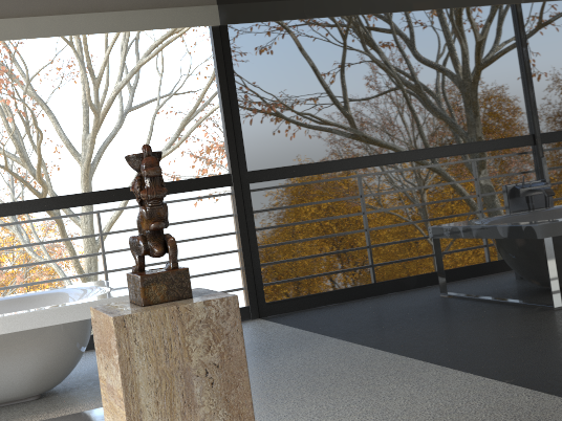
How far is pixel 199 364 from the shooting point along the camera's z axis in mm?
2103

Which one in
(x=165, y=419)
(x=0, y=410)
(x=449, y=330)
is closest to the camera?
(x=165, y=419)

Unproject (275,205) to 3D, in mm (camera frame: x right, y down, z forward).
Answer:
(-39, -34, 6219)

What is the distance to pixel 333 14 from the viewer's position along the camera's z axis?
4.94 m

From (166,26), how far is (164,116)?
2.11m

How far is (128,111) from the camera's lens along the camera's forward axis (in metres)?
20.8

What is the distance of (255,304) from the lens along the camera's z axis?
6855 mm

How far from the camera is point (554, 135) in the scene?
11.0 feet

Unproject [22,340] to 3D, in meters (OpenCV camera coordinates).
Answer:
(-1.29, 0.65, 4.67)

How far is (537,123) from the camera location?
3.43 meters

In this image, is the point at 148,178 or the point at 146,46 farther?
the point at 146,46

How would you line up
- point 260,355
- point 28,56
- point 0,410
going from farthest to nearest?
1. point 28,56
2. point 260,355
3. point 0,410

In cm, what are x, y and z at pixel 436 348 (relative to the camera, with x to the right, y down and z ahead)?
(73, 64, 441)

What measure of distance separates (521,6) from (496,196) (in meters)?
0.78

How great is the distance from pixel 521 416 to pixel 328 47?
2.42m

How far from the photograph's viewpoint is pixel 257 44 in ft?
20.0

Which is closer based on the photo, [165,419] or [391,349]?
[165,419]

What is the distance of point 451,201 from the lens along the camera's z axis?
13.4 feet

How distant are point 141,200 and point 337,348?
318 centimetres

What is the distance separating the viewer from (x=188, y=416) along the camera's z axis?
2.09 meters

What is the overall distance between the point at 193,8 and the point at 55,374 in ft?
9.88

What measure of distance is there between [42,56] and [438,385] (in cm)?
557

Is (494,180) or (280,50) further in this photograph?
(280,50)
